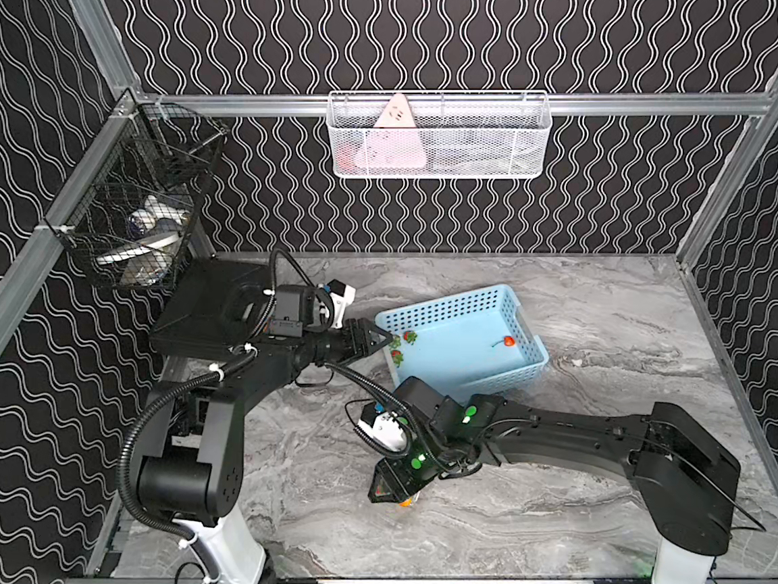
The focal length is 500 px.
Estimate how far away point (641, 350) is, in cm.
105.3
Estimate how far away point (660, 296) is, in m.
1.154
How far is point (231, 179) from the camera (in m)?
1.108
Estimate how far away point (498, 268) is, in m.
1.207
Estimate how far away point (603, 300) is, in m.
1.147
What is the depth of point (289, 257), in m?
0.847
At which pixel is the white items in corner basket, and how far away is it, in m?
(157, 227), 0.884 m
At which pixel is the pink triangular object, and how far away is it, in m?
(394, 141), 0.874 m
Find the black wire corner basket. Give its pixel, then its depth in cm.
(144, 183), 102.5 cm
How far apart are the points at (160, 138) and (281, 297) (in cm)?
50.6
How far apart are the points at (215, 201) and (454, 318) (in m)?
0.608
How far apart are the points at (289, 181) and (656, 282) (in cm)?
87.2
